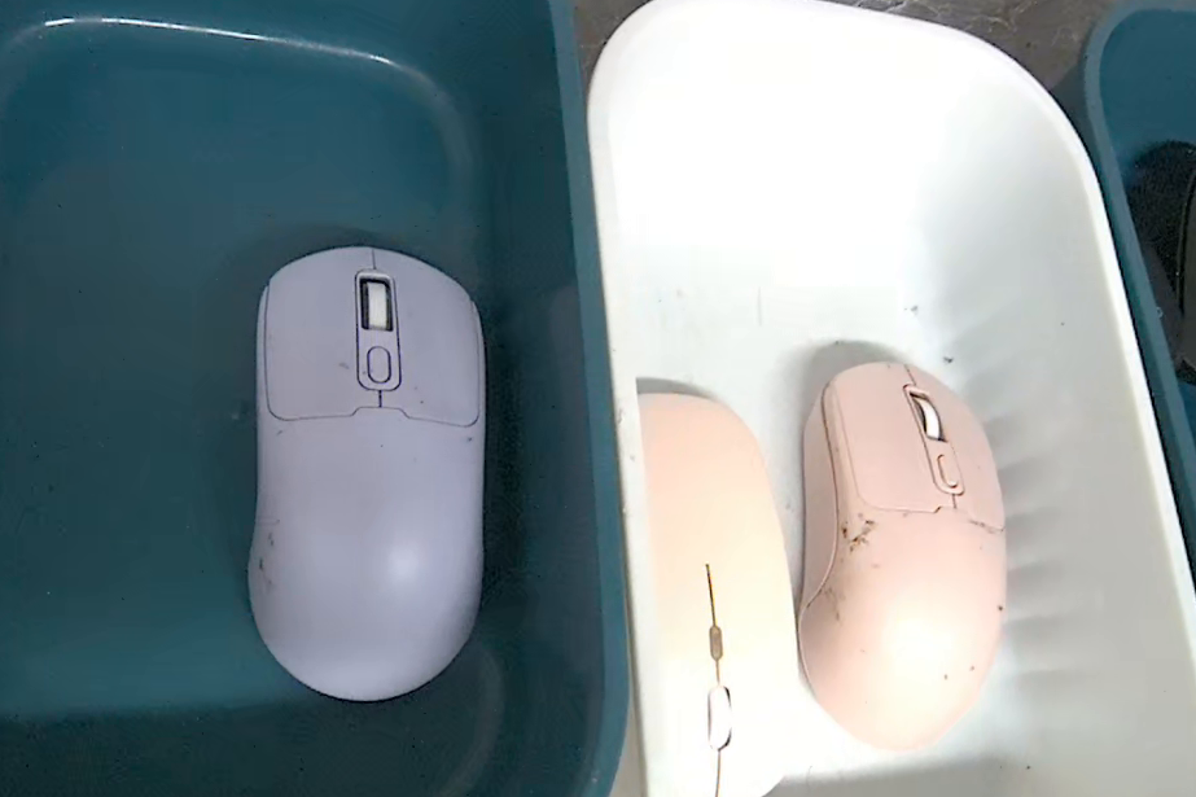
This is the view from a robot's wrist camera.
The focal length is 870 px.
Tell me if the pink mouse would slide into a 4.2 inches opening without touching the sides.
yes

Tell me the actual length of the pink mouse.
4.3 inches

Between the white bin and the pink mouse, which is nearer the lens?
the pink mouse

